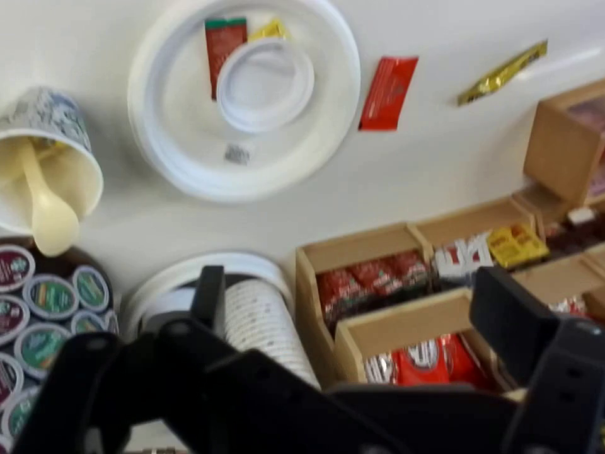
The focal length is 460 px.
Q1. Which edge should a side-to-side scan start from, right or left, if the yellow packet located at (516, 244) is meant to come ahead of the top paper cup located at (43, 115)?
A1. right

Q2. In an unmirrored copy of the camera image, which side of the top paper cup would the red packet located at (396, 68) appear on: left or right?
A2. right

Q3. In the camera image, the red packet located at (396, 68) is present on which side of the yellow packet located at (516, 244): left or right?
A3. left

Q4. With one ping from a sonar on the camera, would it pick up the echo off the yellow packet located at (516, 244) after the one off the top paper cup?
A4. yes

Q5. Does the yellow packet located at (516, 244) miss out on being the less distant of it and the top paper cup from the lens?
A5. yes

